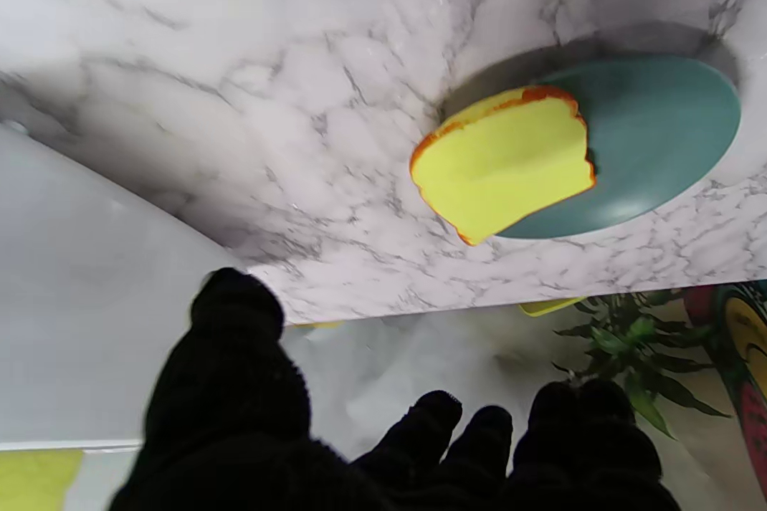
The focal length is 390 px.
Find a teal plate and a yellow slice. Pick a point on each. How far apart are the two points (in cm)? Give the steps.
Teal plate: pixel (657, 101), depth ≈ 21.0 cm
Yellow slice: pixel (501, 164), depth ≈ 22.8 cm
Offset in the image plane ≈ 8.7 cm
Depth offset = 22.8 - 21.0 = 1.8 cm
Distance = √(offset in the image plane² + depth offset²) = √(8.7² + 1.8²) = 8.9 cm
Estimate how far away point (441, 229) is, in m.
0.360
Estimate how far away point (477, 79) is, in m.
0.209
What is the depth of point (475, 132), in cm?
19.6
